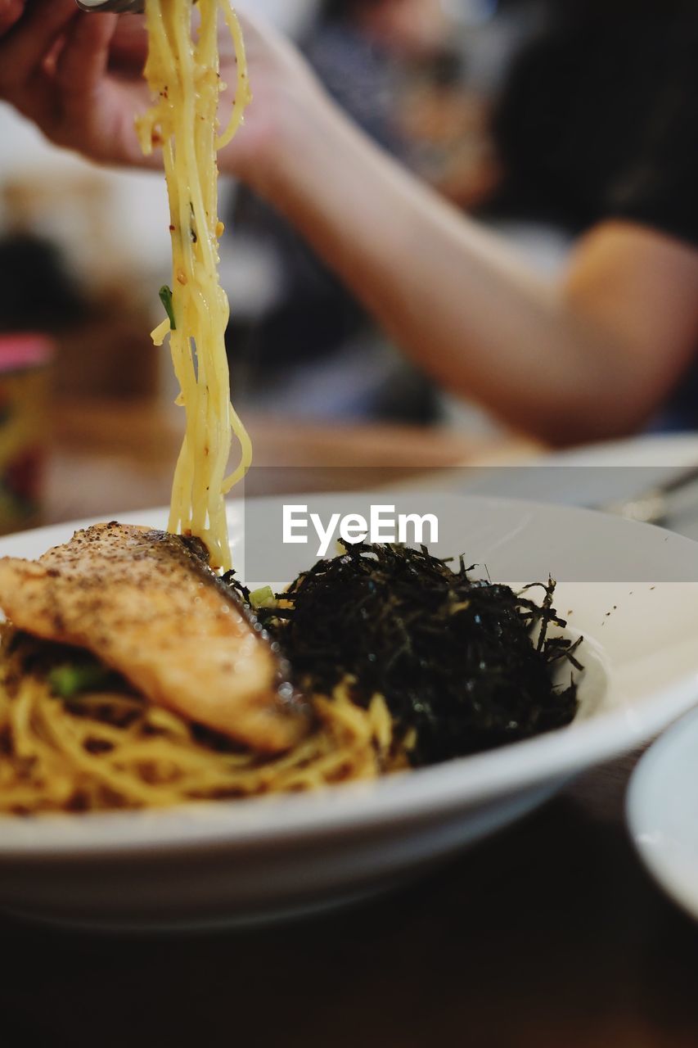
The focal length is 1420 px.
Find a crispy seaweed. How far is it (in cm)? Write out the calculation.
Pixel: (428, 648)
Opposite edges: (280, 594), (575, 698)
Size in the image = √((575 - 280)² + (698 - 594)²) = 313 px
True size ≈ 8.5 cm
Distance = focal length × true size / size in the image = 1420 × 8.5 / 313 = 38.6 cm
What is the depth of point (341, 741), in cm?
36.3
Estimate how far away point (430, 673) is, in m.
0.377
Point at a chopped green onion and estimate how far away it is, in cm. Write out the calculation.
Pixel: (78, 679)
Opposite edges: (48, 682), (112, 674)
Size in the image = √((112 - 48)² + (682 - 674)²) = 64 px
True size ≈ 1.7 cm
Distance = focal length × true size / size in the image = 1420 × 1.7 / 64 = 37.7 cm
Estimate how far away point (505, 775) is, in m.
0.292
